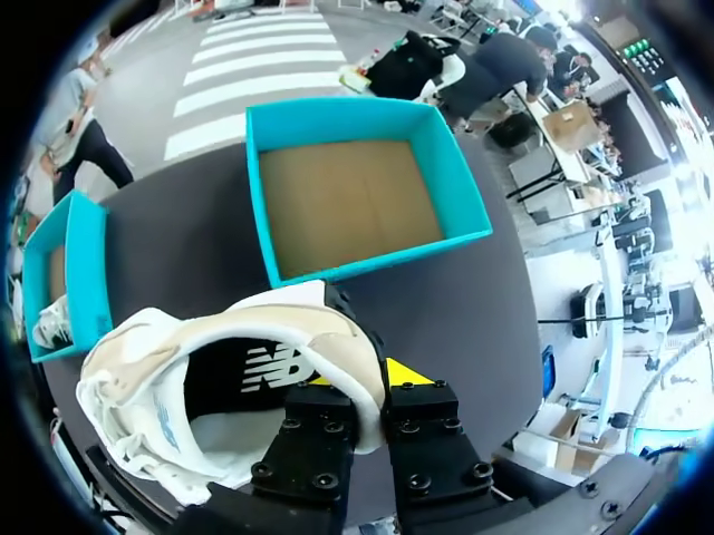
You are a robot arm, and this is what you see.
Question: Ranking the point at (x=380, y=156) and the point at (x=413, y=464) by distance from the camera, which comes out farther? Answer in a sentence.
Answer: In this photo, of the point at (x=380, y=156) and the point at (x=413, y=464), the more distant one is the point at (x=380, y=156).

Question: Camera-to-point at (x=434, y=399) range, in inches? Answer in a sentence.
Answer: From the lens, the point at (x=434, y=399) is about 3.0 inches away.

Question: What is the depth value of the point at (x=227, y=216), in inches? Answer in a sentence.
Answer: The camera depth at the point at (x=227, y=216) is 14.3 inches.

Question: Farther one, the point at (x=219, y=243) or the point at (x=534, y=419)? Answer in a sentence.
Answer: Out of the point at (x=219, y=243) and the point at (x=534, y=419), the one further from the camera is the point at (x=534, y=419).

